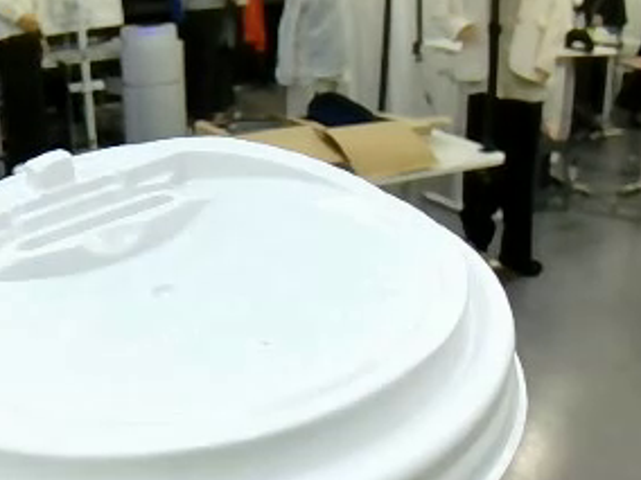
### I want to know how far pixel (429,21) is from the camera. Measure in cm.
487.0 cm

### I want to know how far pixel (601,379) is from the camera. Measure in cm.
289.1 cm

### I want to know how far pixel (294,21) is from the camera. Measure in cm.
380.5 cm

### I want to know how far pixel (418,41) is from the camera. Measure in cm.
500.3 cm

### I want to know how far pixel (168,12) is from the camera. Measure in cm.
584.5 cm

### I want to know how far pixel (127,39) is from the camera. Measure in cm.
459.2 cm

